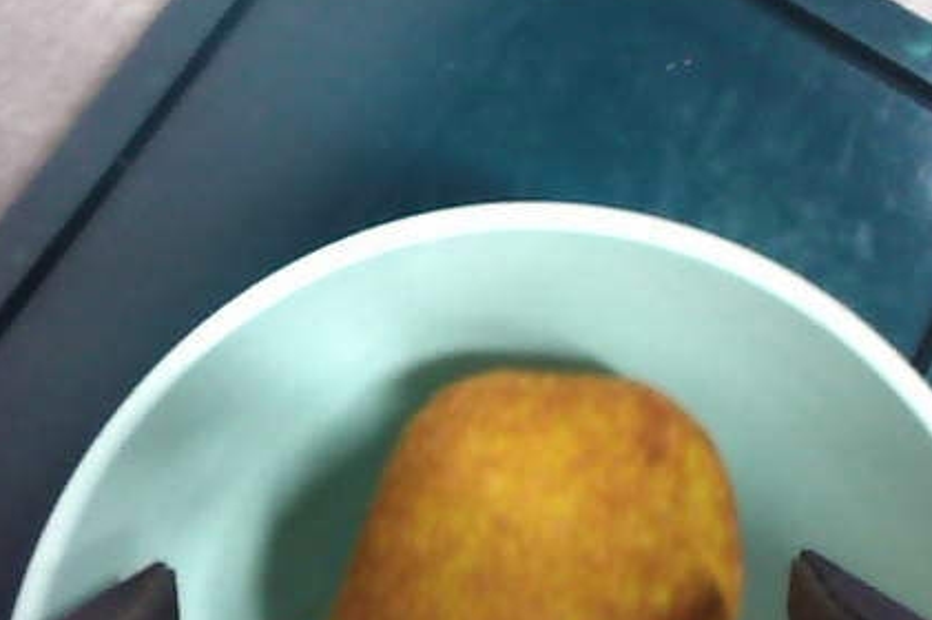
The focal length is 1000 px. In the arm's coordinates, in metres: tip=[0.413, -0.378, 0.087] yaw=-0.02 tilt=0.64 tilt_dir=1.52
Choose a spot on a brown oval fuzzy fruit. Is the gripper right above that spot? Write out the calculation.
Brown oval fuzzy fruit: at (532, 616)
Where the gripper would land: (495, 587)
Error right in the picture ~ 0.005 m
Error up in the picture ~ -0.003 m
Picture right, in the arm's axes = (cos(yaw), sin(yaw)) = (cos(-0.02), sin(-0.02)) = (1.000, -0.020)
Picture up, in the arm's axes = (-sin(yaw), cos(yaw)) = (0.020, 1.000)
Move = error right * picture right + error up * picture up = 0.005 * (1.000, -0.020) + (-0.003) * (0.020, 1.000) = (0.005, -0.003) m
New position = tip + move = (0.413, -0.378) + (0.005, -0.003) = (0.418, -0.381) m
Length of the move = sqrt(0.005**2 + (-0.003)**2) = 0.006 m
Lined up (within 0.02 m)? 0.006 < 0.02, so yes
